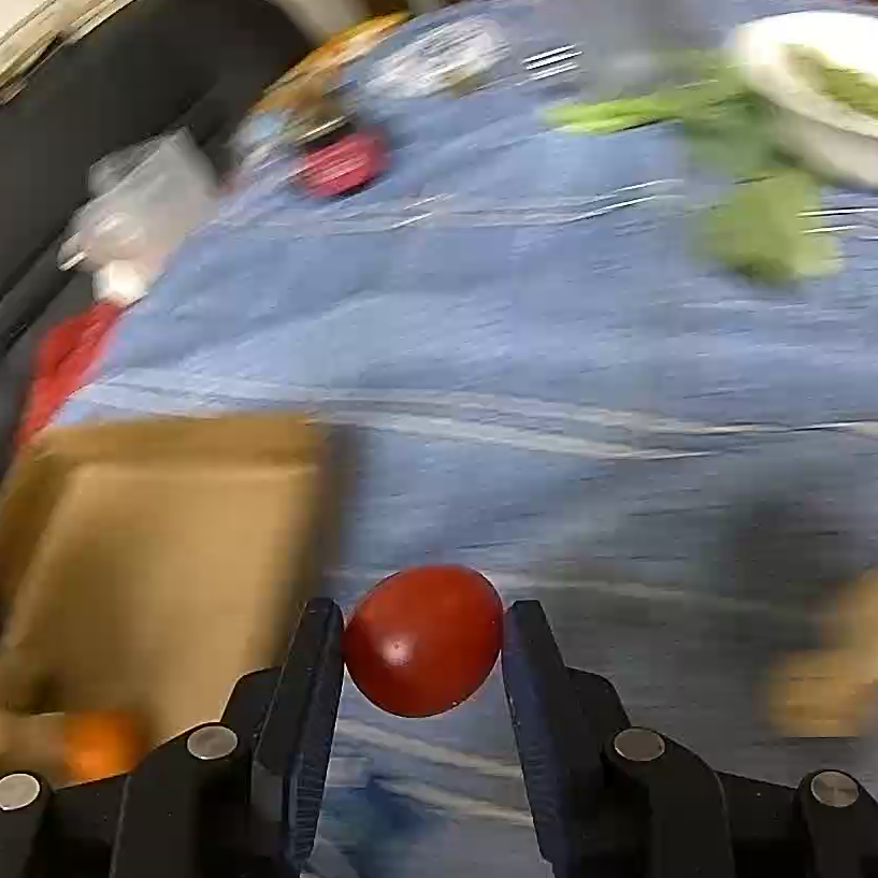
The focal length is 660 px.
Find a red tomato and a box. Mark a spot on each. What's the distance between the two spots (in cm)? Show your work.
Red tomato: pixel (422, 642), depth ≈ 10.8 cm
Box: pixel (169, 531), depth ≈ 31.4 cm
Difference across the image ≈ 12.5 cm
Depth difference = 31.4 - 10.8 = 20.6 cm
Straight-line distance = √(difference across the image² + depth difference²) = √(12.5² + 20.6²) = 24.1 cm
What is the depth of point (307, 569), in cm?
25.1
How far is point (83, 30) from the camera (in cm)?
102.7
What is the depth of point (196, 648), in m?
0.268
